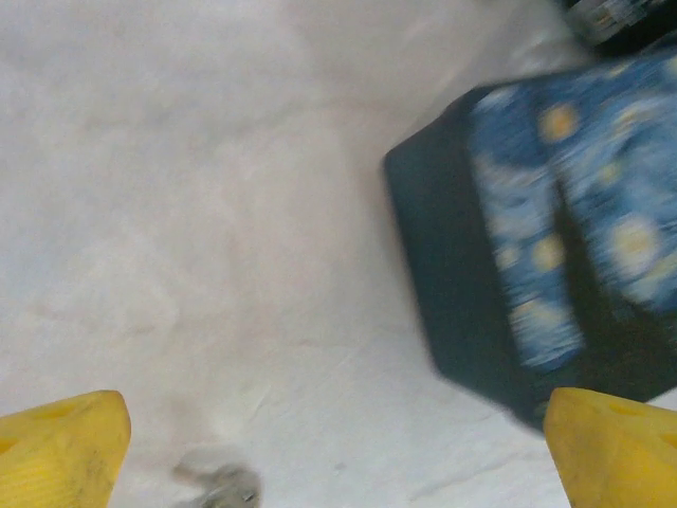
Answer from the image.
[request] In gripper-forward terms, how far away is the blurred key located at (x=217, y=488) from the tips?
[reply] About 5.2 cm
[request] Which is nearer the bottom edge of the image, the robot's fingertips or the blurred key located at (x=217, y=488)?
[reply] The blurred key located at (x=217, y=488)
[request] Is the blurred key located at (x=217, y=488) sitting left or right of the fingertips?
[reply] Left
